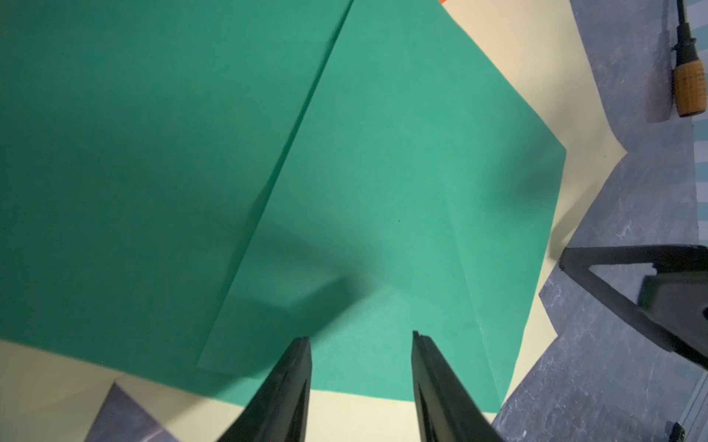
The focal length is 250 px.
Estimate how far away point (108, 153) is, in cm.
8.1
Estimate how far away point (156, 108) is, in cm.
8.6
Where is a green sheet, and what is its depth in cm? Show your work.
Pixel: (399, 240)
Endpoints: (345, 392), (487, 59)
Size in pixels = sqrt((487 - 345)^2 + (392 - 59)^2) = 362 px
Actual size: about 19.5 cm
Depth = focal length * actual size / size in pixels = 250 * 19.5 / 362 = 13.5 cm
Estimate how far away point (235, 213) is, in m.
0.097
